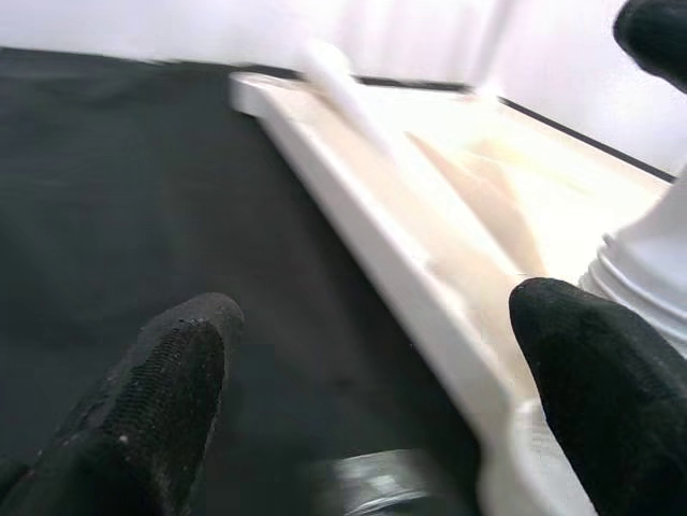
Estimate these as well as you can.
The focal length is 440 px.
Find the depth of the point at (406, 335). Roughly is fine.
=> 222 millimeters
Find the distance between the point at (340, 324) and the camera. Roughly is fine.
=> 222 millimeters
Depth ordering question: the point at (347, 18) in front of the point at (350, 385) relative to the camera?
=> nope
How far away does the point at (179, 400) sit from the point where this was shot? Roughly is fine.
=> 70 millimeters
